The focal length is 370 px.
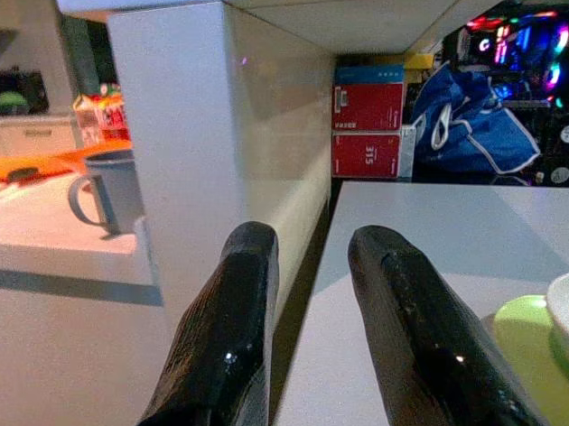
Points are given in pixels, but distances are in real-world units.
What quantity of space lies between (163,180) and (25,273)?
0.260 metres

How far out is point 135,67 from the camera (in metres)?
0.266

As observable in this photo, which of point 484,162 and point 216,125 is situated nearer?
point 216,125

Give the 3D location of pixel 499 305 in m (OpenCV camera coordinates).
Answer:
(0.214, 0.092, 0.363)

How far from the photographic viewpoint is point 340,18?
0.330 meters

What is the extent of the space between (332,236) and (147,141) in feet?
1.062

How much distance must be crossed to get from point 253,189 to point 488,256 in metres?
0.330

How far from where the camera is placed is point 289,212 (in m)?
0.451

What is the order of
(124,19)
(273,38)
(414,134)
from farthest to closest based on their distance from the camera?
(414,134) → (273,38) → (124,19)

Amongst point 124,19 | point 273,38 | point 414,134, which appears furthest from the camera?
point 414,134

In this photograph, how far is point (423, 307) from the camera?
0.205 feet

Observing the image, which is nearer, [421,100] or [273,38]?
[273,38]

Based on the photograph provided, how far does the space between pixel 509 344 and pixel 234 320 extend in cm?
31.2

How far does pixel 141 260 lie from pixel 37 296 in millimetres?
195

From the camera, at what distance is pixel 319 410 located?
263 millimetres

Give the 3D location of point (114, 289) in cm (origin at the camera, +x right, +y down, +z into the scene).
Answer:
(-17.8, 8.0, 38.4)

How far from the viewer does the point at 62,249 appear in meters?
0.377

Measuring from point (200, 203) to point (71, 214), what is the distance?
0.944ft

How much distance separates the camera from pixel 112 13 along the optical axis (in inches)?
10.32

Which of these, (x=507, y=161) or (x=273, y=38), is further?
(x=507, y=161)

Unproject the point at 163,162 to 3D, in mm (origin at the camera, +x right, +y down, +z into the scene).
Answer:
(-96, -40, 290)

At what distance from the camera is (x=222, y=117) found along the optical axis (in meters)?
0.261

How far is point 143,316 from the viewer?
38.4 centimetres
